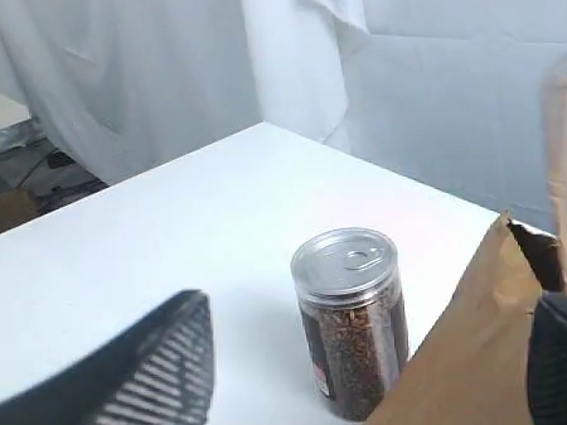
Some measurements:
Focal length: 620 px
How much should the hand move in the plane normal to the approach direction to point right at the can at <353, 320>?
5 mm to the left / 143 mm down
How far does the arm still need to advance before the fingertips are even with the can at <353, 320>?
About 246 mm
